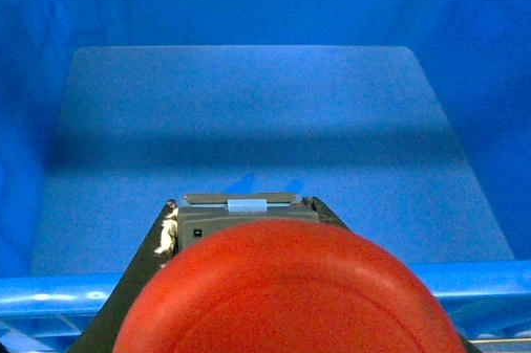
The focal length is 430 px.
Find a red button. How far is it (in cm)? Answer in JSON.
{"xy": [289, 293], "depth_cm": 6.4}
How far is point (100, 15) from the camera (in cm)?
42.3
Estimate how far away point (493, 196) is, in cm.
37.9
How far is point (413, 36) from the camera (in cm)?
47.4
